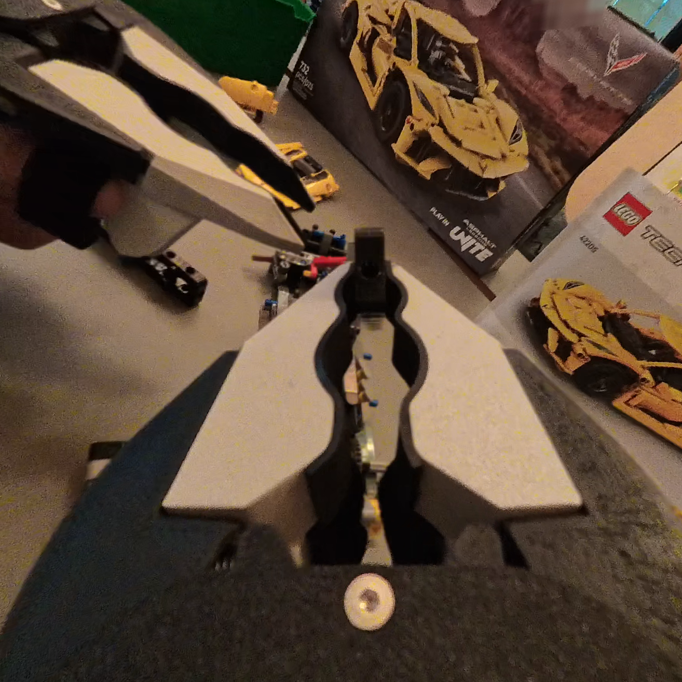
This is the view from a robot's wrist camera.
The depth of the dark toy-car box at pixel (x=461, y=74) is forty-two centimetres.
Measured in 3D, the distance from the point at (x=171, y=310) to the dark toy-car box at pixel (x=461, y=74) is thirty-nine centimetres.
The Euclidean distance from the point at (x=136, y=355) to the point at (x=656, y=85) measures forty-six centimetres.
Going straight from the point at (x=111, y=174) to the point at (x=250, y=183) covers five centimetres.
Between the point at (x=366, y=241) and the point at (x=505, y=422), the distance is six centimetres.
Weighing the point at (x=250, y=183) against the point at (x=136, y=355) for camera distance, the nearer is the point at (x=250, y=183).
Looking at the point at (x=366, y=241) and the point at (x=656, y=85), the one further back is the point at (x=656, y=85).
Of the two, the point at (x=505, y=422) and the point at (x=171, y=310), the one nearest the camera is the point at (x=505, y=422).
